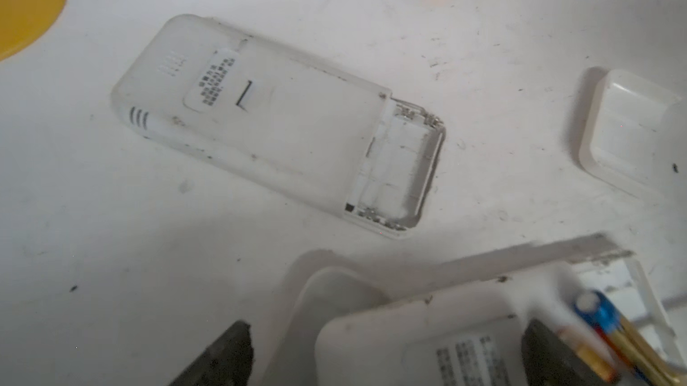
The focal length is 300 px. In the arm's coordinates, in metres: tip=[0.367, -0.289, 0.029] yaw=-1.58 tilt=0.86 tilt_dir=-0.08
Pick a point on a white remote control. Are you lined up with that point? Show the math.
White remote control: pixel (425, 360)
Going straight down, the gripper lands at: (380, 334)
Error right in the image ≈ 0.014 m
Error up in the image ≈ -0.007 m
Image right, in the arm's axes = (cos(yaw), sin(yaw)) = (cos(-1.58), sin(-1.58)) = (-0.009, -1.000)
Image up, in the arm's axes = (-sin(yaw), cos(yaw)) = (1.000, -0.009)
Move = error right × image right + error up × image up = 0.014 × (-0.009, -1.000) + (-0.007) × (1.000, -0.009) = (-0.007, -0.014) m
Goal = tip + move = (0.367, -0.289) + (-0.007, -0.014) = (0.360, -0.303) m
Distance to move = √((-0.007)² + (-0.014)²) = 0.016 m
Lined up (within 0.02 m)? 0.016 < 0.02, so yes
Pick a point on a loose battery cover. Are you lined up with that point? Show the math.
Loose battery cover: pixel (626, 132)
Going straight down, the gripper lands at: (380, 334)
Error right in the image ≈ 0.119 m
Error up in the image ≈ 0.078 m
Image right, in the arm's axes = (cos(yaw), sin(yaw)) = (cos(-1.58), sin(-1.58)) = (-0.009, -1.000)
Image up, in the arm's axes = (-sin(yaw), cos(yaw)) = (1.000, -0.009)
Move = error right × image right + error up × image up = 0.119 × (-0.009, -1.000) + 0.078 × (1.000, -0.009) = (0.077, -0.120) m
Goal = tip + move = (0.367, -0.289) + (0.077, -0.120) = (0.444, -0.409) m
Distance to move = √(0.077² + (-0.120)²) = 0.143 m
Lined up (within 0.02 m)? 0.143 ≥ 0.02, so no
